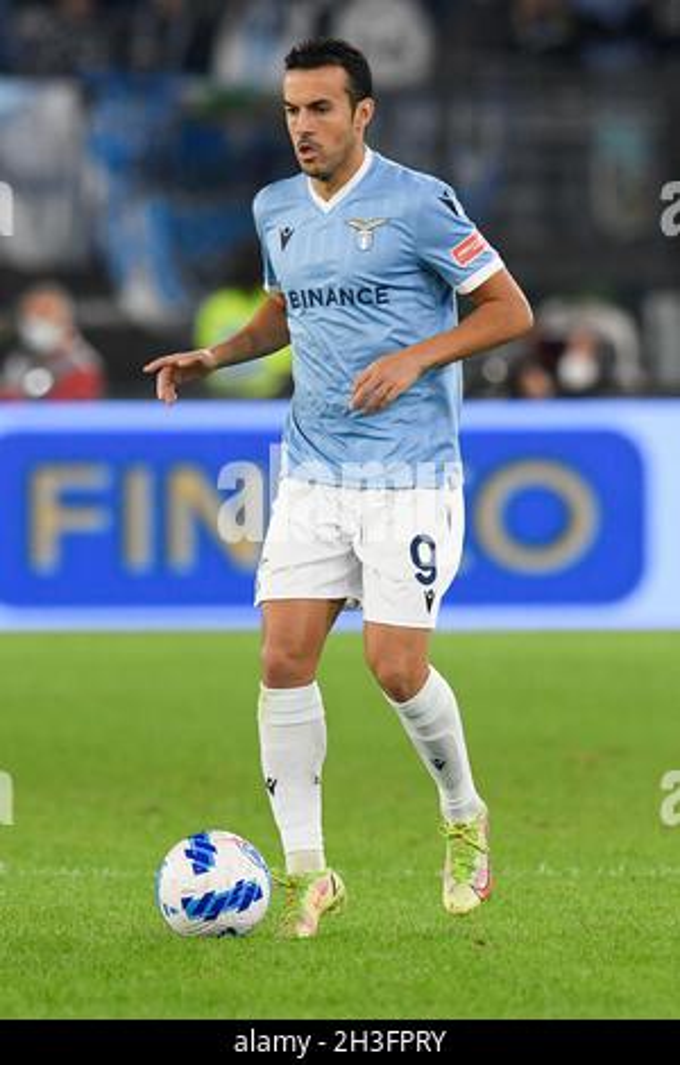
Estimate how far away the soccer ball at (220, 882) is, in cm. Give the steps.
Opposite edges: (156, 882), (271, 882)
Real span ≈ 28.2 cm
Span in pixels = 271 − 156 = 115 px
Focal length ≈ 2770 px
Depth = focal length × real span ÷ span in pixels = 2770 × 28.2 ÷ 115 = 679.3 cm
